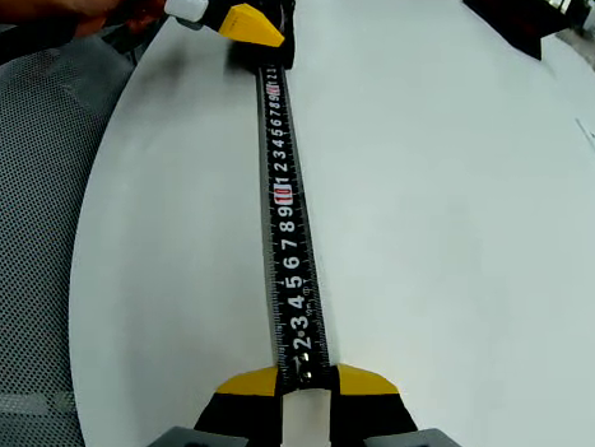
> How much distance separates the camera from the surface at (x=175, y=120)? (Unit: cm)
20.2 cm.
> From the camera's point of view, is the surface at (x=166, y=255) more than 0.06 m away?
Yes.
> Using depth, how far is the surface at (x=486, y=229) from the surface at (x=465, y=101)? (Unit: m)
0.126 m.
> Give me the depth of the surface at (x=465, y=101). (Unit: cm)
18.8 cm.
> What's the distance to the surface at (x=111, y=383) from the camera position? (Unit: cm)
11.8 cm.
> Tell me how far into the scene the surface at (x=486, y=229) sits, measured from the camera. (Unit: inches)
5.6 in.
